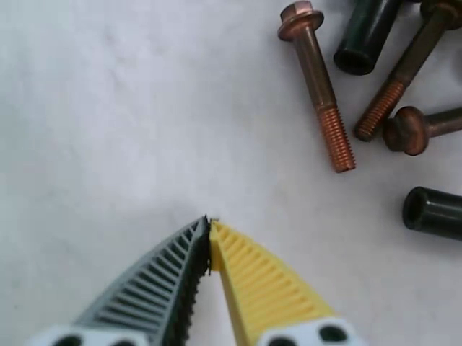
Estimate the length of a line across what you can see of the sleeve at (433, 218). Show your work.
True size: about 1.7 cm
Endpoints: (430, 233), (439, 191)
Apparent size = sqrt((439 - 430)^2 + (233 - 191)^2) = 43 px
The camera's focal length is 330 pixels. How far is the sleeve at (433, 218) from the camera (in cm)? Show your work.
Distance from the camera = focal length * true size / apparent size = 330 * 1.7 / 43 = 13.0 cm
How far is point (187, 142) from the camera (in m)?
0.151
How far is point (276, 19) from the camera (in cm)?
15.9
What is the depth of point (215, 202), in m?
0.145
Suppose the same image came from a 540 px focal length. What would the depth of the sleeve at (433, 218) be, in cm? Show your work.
Distance from the camera = focal length * true size / apparent size = 540 * 1.7 / 43 = 21.3 cm
